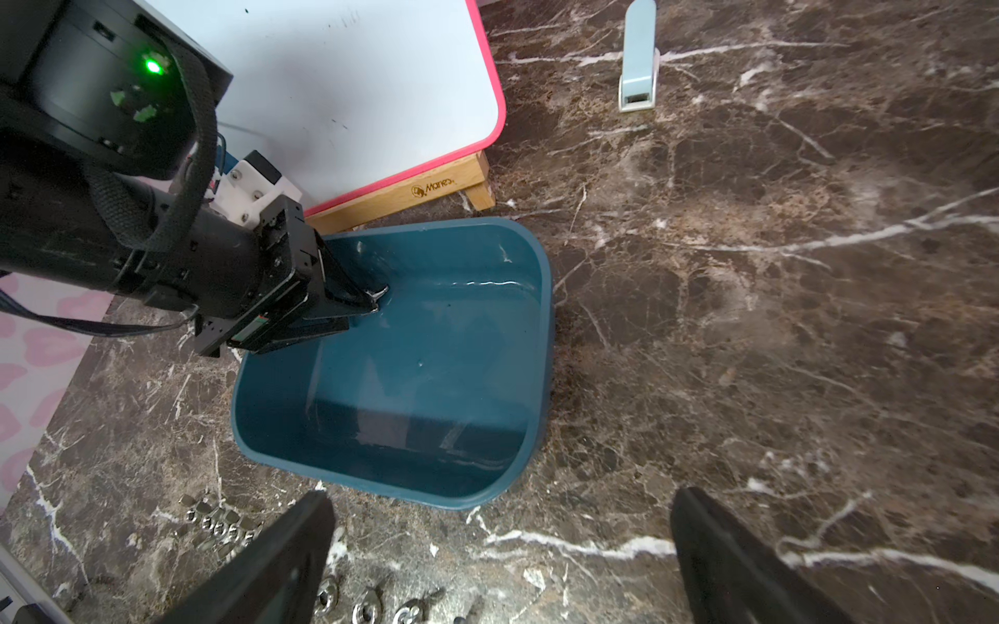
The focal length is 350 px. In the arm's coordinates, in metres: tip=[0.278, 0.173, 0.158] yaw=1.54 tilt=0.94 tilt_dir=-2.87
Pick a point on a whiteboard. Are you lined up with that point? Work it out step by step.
Whiteboard: pixel (366, 96)
Spot straight below the gripper: (583, 495)
Offset right in the picture ≈ -0.118 m
Offset up in the picture ≈ 0.249 m
Picture right, in the arm's axes = (cos(yaw), sin(yaw)) = (cos(1.54), sin(1.54)) = (0.031, 1.000)
Picture up, in the arm's axes = (-sin(yaw), cos(yaw)) = (-1.000, 0.031)
Move = offset right * picture right + offset up * picture up = -0.118 * (0.031, 1.000) + 0.249 * (-1.000, 0.031) = (-0.253, -0.110) m
Target = tip + move = (0.278, 0.173) + (-0.253, -0.110) = (0.025, 0.063) m
Length of the move = sqrt((-0.253)^2 + (-0.110)^2) = 0.276 m
Lined up (within 0.02 m)? 0.276 >= 0.02, so no
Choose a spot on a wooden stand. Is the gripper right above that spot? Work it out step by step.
Wooden stand: pixel (463, 174)
Spot straight below the gripper: (583, 495)
Offset right in the picture ≈ -0.062 m
Offset up in the picture ≈ 0.209 m
Picture right, in the arm's axes = (cos(yaw), sin(yaw)) = (cos(1.54), sin(1.54)) = (0.031, 1.000)
Picture up, in the arm's axes = (-sin(yaw), cos(yaw)) = (-1.000, 0.031)
Move = offset right * picture right + offset up * picture up = -0.062 * (0.031, 1.000) + 0.209 * (-1.000, 0.031) = (-0.211, -0.056) m
Target = tip + move = (0.278, 0.173) + (-0.211, -0.056) = (0.067, 0.117) m
Length of the move = sqrt((-0.211)^2 + (-0.056)^2) = 0.218 m
Lined up (within 0.02 m)? 0.218 >= 0.02, so no
